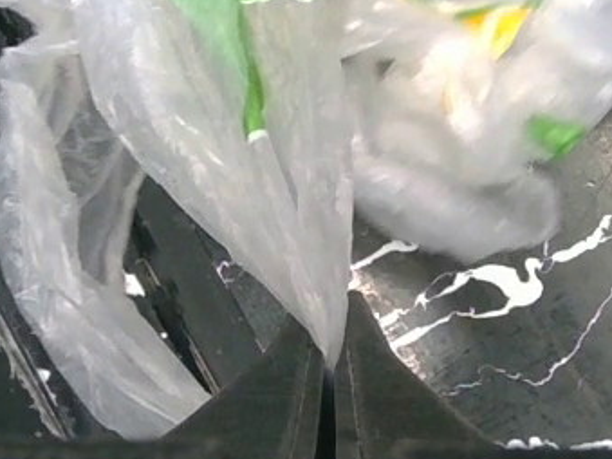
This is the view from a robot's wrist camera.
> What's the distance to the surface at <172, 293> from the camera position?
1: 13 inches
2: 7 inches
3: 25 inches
1: 13 inches
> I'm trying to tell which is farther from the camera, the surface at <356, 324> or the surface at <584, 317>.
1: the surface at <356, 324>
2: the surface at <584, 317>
2: the surface at <584, 317>
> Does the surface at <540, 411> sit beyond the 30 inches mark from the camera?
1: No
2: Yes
1: No
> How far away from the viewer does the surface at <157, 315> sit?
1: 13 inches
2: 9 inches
1: 13 inches
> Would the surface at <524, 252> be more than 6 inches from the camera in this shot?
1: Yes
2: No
1: Yes
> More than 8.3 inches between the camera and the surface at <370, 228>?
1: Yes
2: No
1: Yes
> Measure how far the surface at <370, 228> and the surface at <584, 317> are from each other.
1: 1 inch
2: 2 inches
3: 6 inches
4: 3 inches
4: 3 inches
